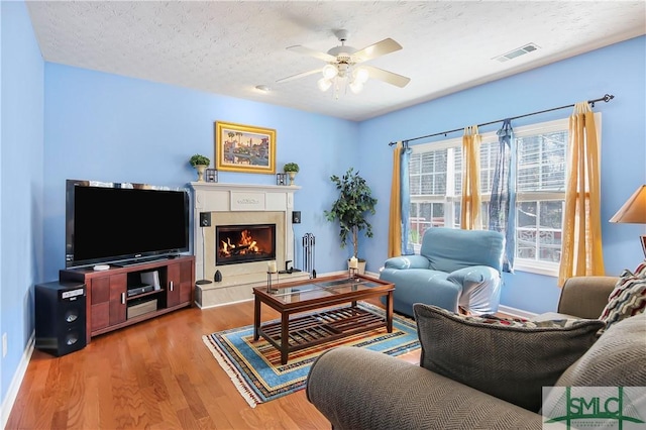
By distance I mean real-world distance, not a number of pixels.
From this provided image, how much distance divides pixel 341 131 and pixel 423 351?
5.09m

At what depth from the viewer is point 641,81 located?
9.61ft

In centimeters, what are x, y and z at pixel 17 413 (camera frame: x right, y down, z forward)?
(-182, 118, 201)

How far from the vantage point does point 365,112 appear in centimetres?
546

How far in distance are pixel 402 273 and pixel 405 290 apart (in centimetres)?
22

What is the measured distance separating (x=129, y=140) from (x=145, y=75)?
2.55 feet

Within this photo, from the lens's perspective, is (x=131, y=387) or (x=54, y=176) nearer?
(x=131, y=387)

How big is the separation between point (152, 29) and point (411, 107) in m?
3.53

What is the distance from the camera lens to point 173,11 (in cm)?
260

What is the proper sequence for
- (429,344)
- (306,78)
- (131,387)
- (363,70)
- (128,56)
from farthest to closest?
(306,78) > (128,56) > (363,70) > (131,387) > (429,344)

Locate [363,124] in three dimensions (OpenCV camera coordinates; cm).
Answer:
(72, -159, 593)

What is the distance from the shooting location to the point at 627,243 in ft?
9.92

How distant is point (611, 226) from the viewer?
3.11 meters

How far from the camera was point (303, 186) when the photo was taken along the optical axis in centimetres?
542

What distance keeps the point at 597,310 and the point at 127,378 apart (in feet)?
10.5

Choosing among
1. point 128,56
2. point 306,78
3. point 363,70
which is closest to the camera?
point 363,70

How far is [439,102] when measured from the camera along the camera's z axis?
466cm

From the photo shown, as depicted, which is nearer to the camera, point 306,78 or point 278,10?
point 278,10

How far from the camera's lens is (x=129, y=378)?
2.41m

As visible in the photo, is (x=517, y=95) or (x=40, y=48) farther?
(x=517, y=95)

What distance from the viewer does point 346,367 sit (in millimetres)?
1132

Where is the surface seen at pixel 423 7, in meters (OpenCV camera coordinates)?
(0.76, -1.56, 2.54)

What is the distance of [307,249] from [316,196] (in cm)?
89
